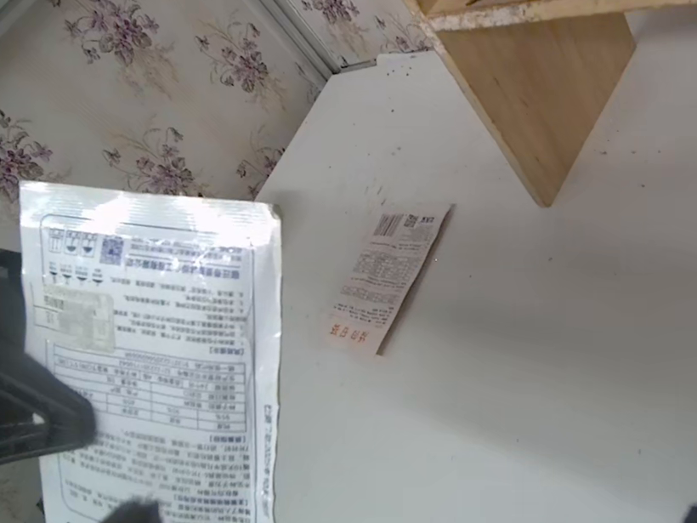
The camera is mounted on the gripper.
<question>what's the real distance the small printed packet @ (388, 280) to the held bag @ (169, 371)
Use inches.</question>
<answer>About 16.0 inches</answer>
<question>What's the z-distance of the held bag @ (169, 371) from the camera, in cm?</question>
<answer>About 20.0 centimetres</answer>
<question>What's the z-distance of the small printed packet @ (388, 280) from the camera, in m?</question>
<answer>About 0.601 metres</answer>
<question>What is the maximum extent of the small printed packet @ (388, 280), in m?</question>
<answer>About 0.163 metres</answer>
